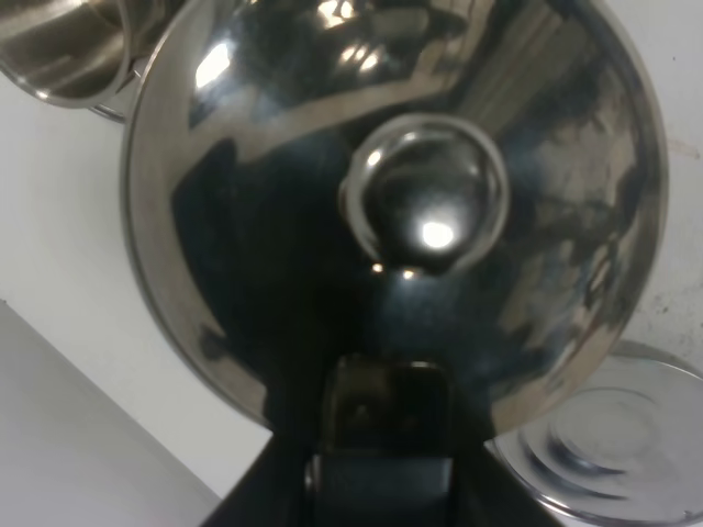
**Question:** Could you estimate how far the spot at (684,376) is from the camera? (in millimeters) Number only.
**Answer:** 233

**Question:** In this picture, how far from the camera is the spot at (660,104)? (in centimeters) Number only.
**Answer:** 18.6

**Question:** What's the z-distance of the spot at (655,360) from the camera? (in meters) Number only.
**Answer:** 0.234

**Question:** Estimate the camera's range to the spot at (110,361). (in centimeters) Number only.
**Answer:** 35.1

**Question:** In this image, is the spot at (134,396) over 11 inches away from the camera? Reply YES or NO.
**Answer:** YES

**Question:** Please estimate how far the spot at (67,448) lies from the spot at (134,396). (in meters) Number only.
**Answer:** 0.061

